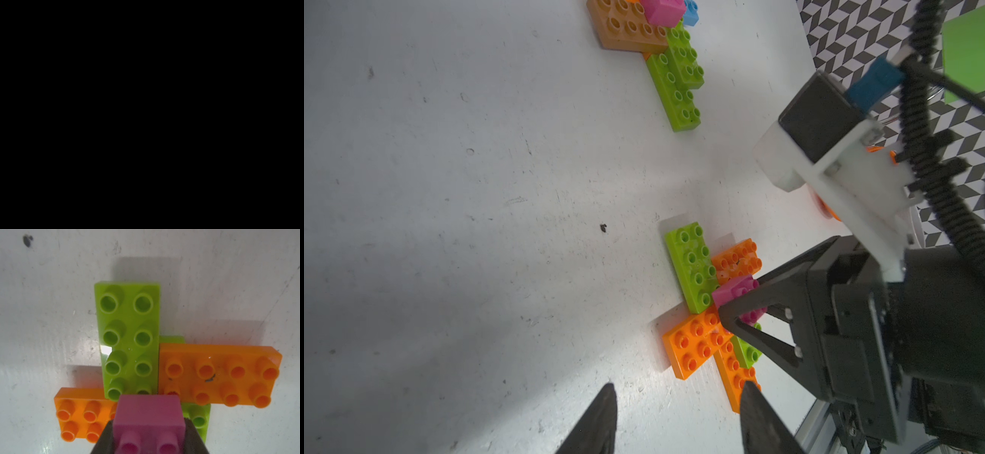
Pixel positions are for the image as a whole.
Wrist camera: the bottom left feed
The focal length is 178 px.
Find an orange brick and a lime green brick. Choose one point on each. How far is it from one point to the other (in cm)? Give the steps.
Orange brick: pixel (219, 374), depth ≈ 9.9 cm
Lime green brick: pixel (129, 338), depth ≈ 9.5 cm
Gap across the image ≈ 5.3 cm
Depth gap = 9.9 - 9.5 = 0.4 cm
Straight-line distance = √(gap across the image² + depth gap²) = √(5.3² + 0.4²) = 5.3 cm
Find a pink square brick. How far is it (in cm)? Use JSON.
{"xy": [147, 418], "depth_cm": 8.1}
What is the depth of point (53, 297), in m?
0.108
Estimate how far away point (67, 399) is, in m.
0.113
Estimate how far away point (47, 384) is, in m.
0.130
